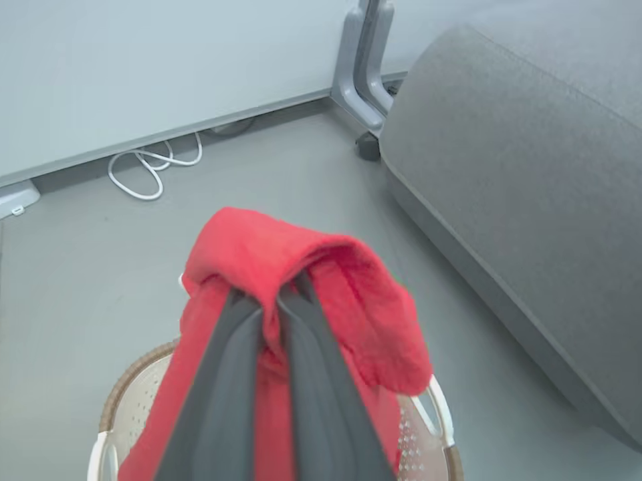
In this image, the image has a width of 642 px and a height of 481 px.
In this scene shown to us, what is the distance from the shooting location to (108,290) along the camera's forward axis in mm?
482

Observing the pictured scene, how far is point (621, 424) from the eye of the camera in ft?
1.220

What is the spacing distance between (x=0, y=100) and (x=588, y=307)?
78.9cm

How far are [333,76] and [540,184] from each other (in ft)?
1.702

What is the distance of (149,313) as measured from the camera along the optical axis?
0.475 meters

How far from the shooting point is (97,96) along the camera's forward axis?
1.564 ft

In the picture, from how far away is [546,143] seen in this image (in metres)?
0.351

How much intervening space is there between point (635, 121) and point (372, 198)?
1.359 feet

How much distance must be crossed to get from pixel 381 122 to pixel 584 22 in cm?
37.6

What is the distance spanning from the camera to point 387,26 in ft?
2.281

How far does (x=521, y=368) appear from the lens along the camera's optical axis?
521 mm

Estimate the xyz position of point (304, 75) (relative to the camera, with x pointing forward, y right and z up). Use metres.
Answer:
(0.680, -0.034, 0.351)

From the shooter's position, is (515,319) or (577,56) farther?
(515,319)

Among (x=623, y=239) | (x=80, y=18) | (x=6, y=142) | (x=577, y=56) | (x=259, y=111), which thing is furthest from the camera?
(x=259, y=111)

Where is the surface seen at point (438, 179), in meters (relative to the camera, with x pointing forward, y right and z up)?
(0.478, 0.163, 0.086)

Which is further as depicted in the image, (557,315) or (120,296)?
(120,296)

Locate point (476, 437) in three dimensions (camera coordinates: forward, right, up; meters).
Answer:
(0.459, 0.205, -0.262)

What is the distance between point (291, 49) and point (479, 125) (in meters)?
0.400

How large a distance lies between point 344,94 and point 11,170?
674 mm

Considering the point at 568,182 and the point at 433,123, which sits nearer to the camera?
the point at 568,182

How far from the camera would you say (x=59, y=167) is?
0.524 m

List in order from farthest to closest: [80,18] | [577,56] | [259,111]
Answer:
[259,111]
[80,18]
[577,56]

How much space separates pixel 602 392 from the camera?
380 millimetres
